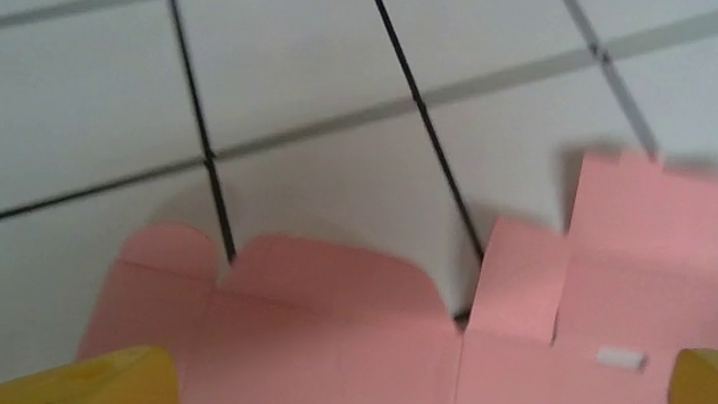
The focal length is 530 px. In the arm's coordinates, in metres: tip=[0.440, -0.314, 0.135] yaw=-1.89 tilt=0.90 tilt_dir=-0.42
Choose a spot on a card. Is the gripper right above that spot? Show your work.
Card: pixel (392, 367)
Where the gripper would land: (384, 400)
Gap right in the picture ≈ 0.004 m
Gap up in the picture ≈ 0.012 m
Picture right, in the arm's axes = (cos(yaw), sin(yaw)) = (cos(-1.89), sin(-1.89)) = (-0.314, -0.949)
Picture up, in the arm's axes = (-sin(yaw), cos(yaw)) = (0.949, -0.314)
Move = gap right × picture right + gap up × picture up = 0.004 × (-0.314, -0.949) + 0.012 × (0.949, -0.314) = (0.010, -0.008) m
Target = tip + move = (0.440, -0.314) + (0.010, -0.008) = (0.450, -0.322) m
Length of the move = √(0.010² + (-0.008)²) = 0.013 m
Lined up (within 0.02 m)? 0.013 < 0.02, so yes
